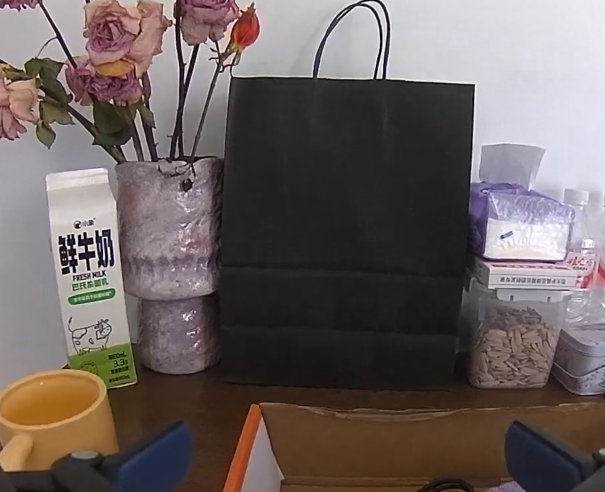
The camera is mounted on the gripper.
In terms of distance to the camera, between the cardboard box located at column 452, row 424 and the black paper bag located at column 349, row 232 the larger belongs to the black paper bag.
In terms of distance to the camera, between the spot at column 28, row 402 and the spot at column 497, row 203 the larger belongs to the spot at column 497, row 203.
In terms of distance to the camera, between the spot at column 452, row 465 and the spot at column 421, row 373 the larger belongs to the spot at column 421, row 373.
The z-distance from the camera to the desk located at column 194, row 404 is 48 cm.
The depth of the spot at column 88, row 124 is 49 cm.
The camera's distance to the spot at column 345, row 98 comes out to 49 cm.
